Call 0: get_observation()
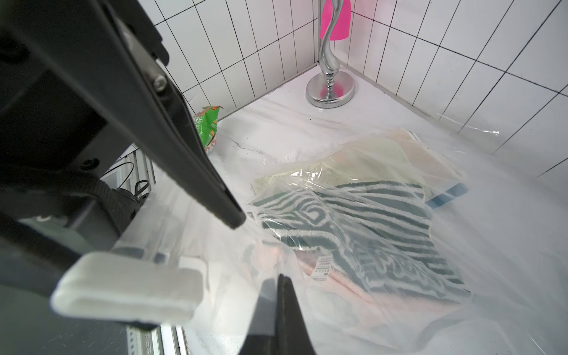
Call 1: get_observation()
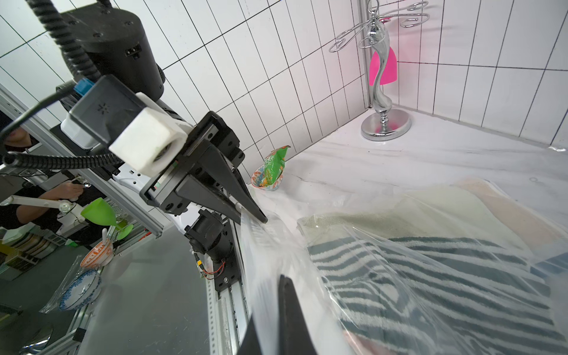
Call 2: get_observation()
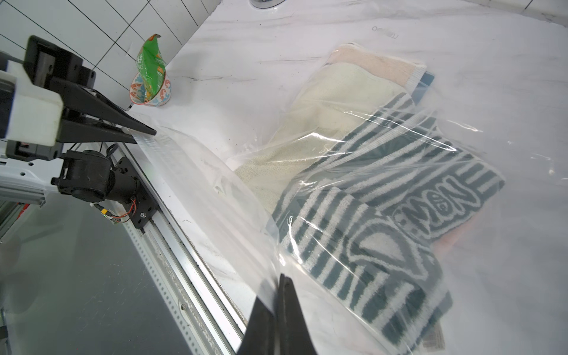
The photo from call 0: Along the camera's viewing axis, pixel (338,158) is 514mm out.
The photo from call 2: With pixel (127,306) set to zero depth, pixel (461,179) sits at -111mm.
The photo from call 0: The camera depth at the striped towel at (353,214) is 429mm.
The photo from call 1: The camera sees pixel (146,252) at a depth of 717mm.
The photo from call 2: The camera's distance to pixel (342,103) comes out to 387mm.
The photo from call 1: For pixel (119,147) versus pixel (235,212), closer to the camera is pixel (119,147).
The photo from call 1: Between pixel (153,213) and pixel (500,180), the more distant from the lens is pixel (153,213).
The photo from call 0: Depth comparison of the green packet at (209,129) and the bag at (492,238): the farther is the green packet.
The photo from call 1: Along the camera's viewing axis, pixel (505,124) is 497mm out.
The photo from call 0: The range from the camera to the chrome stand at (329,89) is 626mm.
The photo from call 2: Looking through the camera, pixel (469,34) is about 384mm away.
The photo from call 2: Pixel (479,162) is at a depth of 304mm.
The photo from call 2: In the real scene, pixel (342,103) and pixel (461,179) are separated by 222mm, point to point.
